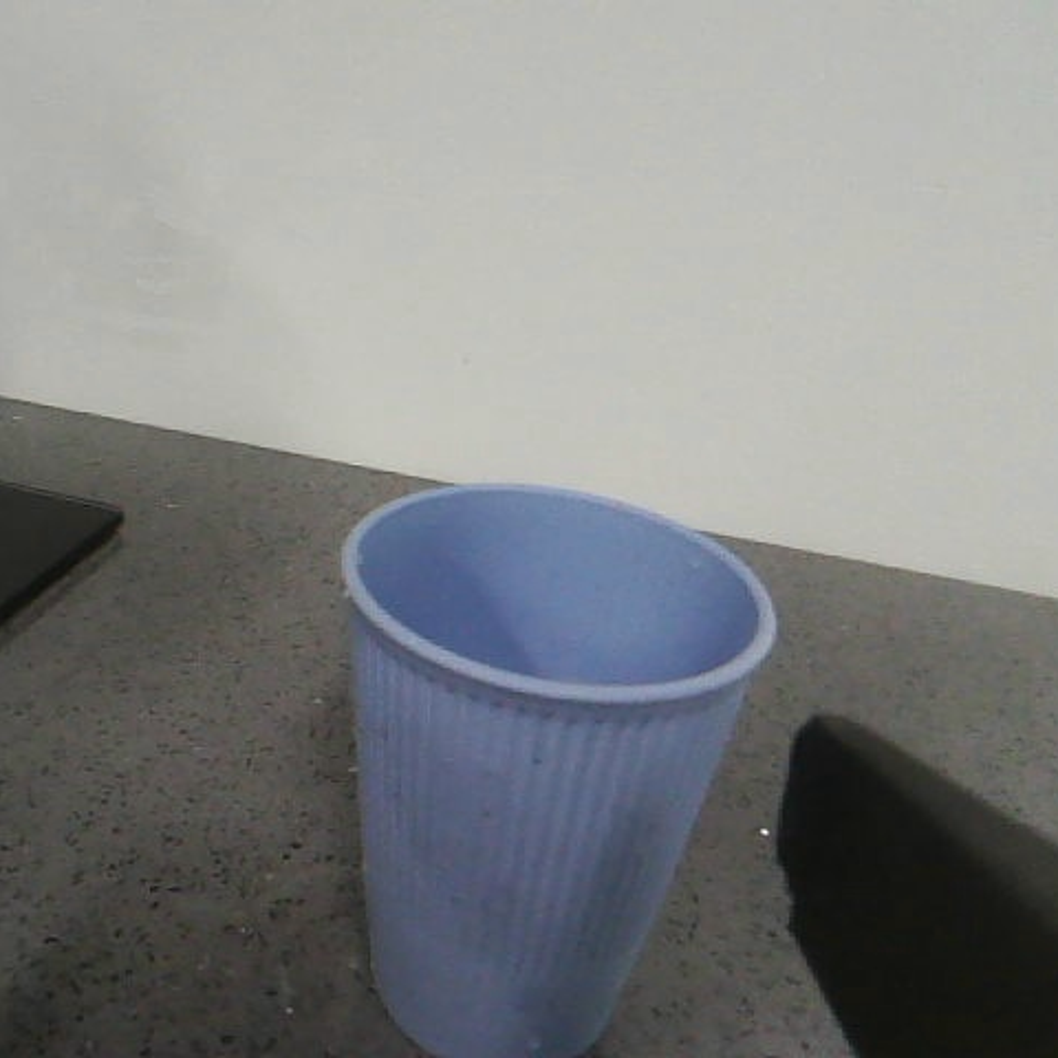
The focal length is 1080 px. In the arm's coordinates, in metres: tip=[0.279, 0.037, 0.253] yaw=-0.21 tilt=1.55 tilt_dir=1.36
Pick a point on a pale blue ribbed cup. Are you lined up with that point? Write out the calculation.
Pale blue ribbed cup: at (563, 644)
Spot straight below the gripper: below the picture
Error right in the picture ≈ 0.041 m
Error up in the picture ≈ 0.117 m
Picture right, in the arm's axes = (cos(yaw), sin(yaw)) = (cos(-0.21), sin(-0.21)) = (0.978, -0.208)
Picture up, in the arm's axes = (-sin(yaw), cos(yaw)) = (0.208, 0.978)
Move = error right × picture right + error up × picture up = 0.041 × (0.978, -0.208) + 0.117 × (0.208, 0.978) = (0.064, 0.106) m
Goal = tip + move = (0.279, 0.037) + (0.064, 0.106) = (0.343, 0.143) m
Length of the move = √(0.064² + 0.106²) = 0.124 m
Lined up (within 0.02 m)? 0.124 ≥ 0.02, so no
